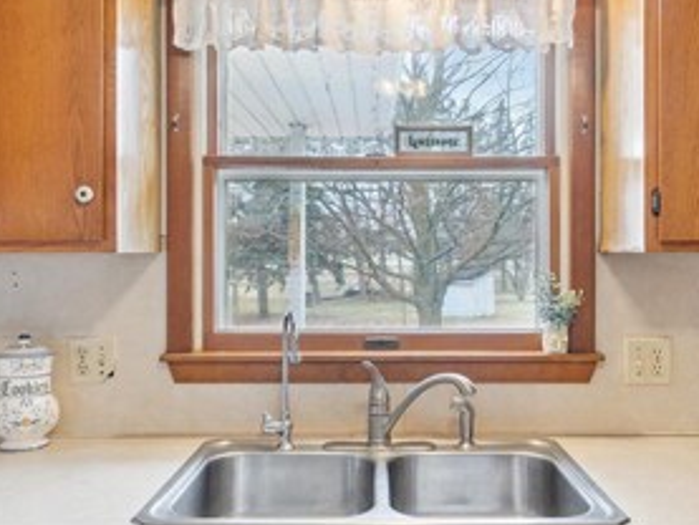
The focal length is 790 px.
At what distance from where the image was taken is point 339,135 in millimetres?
2040

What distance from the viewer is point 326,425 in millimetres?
1943

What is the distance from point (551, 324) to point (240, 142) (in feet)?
2.99

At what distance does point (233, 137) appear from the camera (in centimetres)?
205

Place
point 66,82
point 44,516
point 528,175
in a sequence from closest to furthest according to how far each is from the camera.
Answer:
point 44,516 < point 66,82 < point 528,175

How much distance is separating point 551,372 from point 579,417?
0.13m

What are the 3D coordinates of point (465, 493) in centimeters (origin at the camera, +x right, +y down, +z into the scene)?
(27, 53, 181)

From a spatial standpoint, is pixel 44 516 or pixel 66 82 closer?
pixel 44 516

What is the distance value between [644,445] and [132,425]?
124 centimetres

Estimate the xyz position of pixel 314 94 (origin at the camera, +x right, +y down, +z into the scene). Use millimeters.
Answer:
(-87, -434, 2046)

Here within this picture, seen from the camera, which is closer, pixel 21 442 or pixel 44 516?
pixel 44 516

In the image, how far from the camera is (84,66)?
1.66 meters

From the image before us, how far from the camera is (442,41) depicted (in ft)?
6.09

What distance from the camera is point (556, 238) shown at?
199 cm

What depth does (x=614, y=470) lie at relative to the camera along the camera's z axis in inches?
64.2

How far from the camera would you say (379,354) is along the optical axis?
1.95 m

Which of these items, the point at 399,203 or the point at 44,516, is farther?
the point at 399,203

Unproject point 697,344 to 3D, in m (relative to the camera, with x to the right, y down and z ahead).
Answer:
(0.87, 0.20, 1.91)

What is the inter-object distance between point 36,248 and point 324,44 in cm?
80

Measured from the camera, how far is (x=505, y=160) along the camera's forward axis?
6.54 feet

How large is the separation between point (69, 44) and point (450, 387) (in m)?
1.17

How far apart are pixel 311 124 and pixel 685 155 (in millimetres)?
914

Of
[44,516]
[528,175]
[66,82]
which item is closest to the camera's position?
[44,516]
